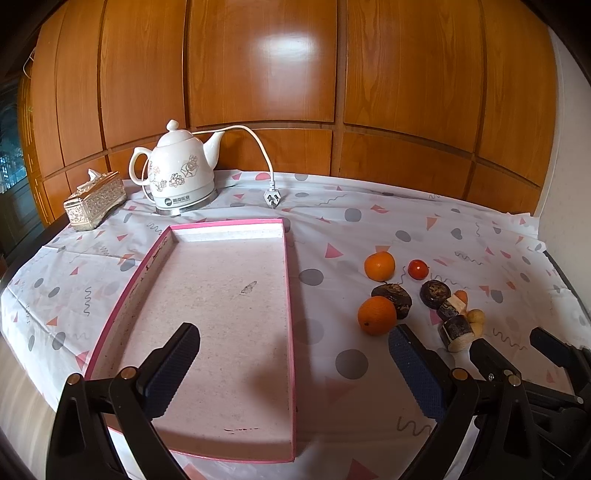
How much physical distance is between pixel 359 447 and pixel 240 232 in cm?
30.9

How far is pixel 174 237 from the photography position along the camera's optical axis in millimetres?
330

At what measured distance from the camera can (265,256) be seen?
1.000ft

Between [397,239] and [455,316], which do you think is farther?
[397,239]

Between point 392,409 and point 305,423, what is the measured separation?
0.074m

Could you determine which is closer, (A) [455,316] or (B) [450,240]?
(A) [455,316]

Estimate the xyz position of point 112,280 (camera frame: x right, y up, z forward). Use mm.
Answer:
(-273, -36, 262)

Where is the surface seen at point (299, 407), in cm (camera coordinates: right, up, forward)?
(0.5, -11.9, 15.2)

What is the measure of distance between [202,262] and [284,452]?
0.250 m

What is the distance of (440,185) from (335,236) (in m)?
0.385

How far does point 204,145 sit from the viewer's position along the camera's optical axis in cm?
41.0

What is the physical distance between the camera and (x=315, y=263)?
0.297 metres

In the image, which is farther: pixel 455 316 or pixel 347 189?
pixel 347 189

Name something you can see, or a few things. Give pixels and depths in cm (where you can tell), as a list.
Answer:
- pink tray (284, 296)
- kettle (181, 174): 38.3 cm

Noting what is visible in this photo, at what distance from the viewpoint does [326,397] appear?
0.522ft

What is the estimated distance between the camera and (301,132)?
0.473 meters

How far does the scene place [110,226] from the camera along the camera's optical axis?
398mm

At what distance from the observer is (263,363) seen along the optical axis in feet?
0.596
